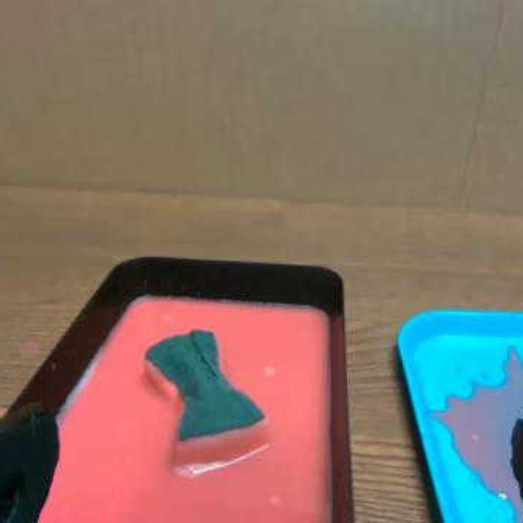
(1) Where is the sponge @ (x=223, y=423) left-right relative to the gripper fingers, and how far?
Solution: Left 3.6cm.
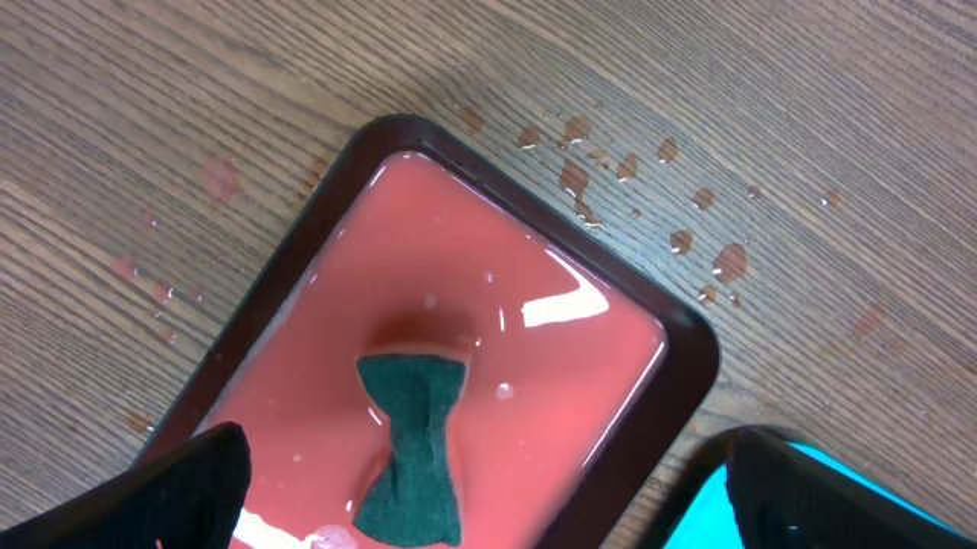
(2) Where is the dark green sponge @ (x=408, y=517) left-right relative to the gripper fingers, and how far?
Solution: Left 3.6cm.
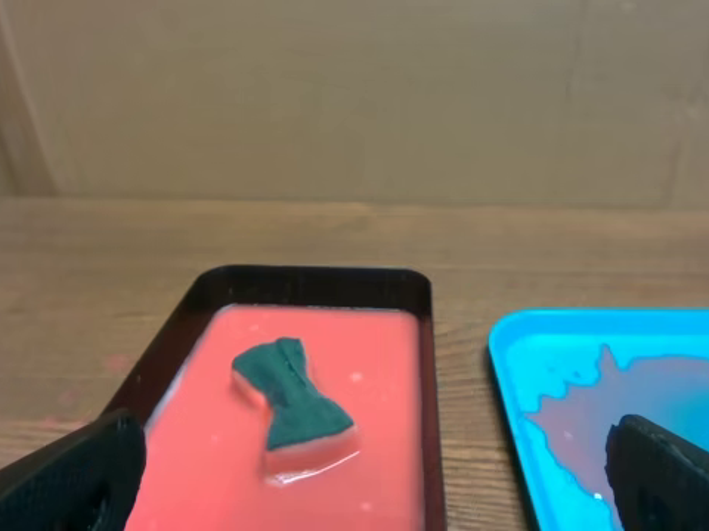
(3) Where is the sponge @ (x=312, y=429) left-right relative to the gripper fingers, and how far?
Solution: Left 3.6cm.
